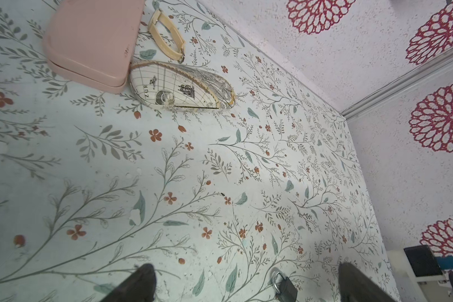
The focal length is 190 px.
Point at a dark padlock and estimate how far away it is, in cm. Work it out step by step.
Position in the image: (286, 292)
Endpoints: (276, 296), (293, 284)
Span in pixels = √((293 − 276)² + (296 − 284)²) = 21 px
Physical span ≈ 3.2 cm
Depth = focal length × physical span ÷ span in pixels = 190 × 3.2 ÷ 21 = 29.0 cm
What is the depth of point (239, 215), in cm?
28.6
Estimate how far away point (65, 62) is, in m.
0.184
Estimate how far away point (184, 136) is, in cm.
27.1
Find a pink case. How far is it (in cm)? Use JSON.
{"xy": [90, 36], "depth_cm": 20.2}
